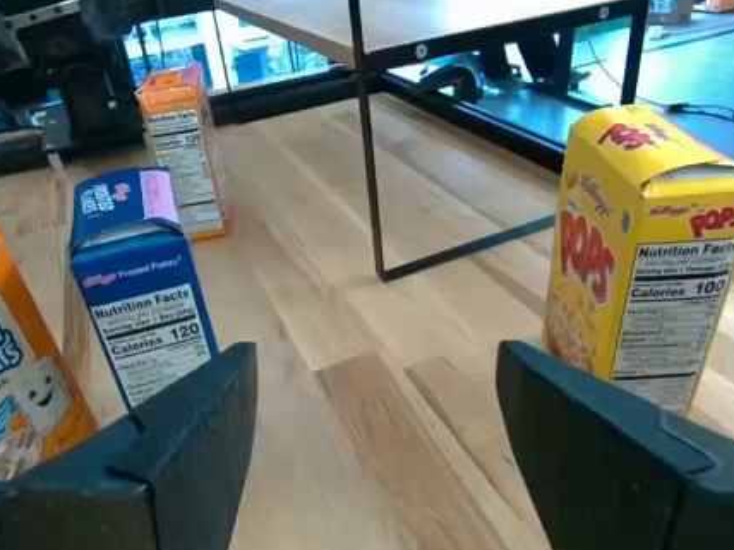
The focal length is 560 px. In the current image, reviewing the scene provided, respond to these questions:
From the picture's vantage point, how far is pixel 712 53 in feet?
12.23

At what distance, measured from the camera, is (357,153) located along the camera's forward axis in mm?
579

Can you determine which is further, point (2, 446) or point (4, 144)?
point (4, 144)

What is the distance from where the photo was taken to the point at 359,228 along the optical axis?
44.3cm

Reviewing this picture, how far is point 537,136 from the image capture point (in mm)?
531

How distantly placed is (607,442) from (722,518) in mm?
18

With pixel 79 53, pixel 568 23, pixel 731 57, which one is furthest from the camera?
pixel 731 57

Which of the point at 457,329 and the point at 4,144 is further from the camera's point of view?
the point at 4,144

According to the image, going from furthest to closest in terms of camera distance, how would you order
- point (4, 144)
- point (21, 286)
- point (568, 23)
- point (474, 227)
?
1. point (4, 144)
2. point (474, 227)
3. point (568, 23)
4. point (21, 286)

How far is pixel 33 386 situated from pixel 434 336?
20.6cm

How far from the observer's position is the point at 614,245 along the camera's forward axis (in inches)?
8.60

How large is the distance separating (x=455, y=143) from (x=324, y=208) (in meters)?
0.18

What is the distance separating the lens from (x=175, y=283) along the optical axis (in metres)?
0.20

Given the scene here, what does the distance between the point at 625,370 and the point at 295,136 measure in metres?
0.48

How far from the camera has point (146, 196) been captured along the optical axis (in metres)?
0.21

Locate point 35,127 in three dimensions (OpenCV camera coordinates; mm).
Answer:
(-428, -190, 688)

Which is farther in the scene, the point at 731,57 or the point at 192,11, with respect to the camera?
the point at 731,57

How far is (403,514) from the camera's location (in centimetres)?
23.3

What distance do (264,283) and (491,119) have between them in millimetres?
322

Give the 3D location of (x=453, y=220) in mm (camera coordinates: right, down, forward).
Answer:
(67, -43, 442)

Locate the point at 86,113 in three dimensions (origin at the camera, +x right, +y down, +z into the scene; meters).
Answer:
(-0.321, -0.184, 0.615)

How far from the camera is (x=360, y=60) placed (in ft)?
0.97

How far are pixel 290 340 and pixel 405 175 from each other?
0.791 ft
